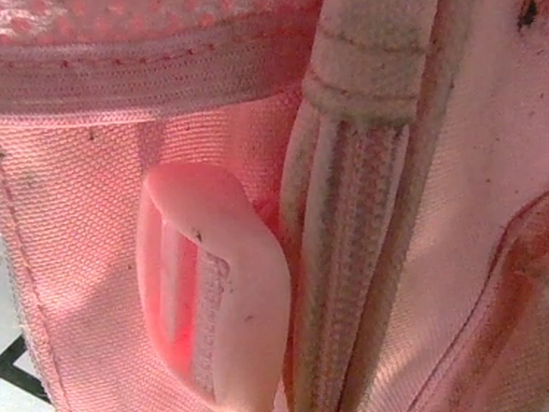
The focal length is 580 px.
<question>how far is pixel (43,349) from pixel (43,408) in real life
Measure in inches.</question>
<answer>2.1 inches.</answer>
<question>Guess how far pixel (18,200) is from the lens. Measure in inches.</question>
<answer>3.2 inches.</answer>
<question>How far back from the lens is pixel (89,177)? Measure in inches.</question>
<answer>3.3 inches.</answer>
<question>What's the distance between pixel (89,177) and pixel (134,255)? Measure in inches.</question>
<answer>0.6 inches.</answer>
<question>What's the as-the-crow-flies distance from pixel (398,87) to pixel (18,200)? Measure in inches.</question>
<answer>2.1 inches.</answer>
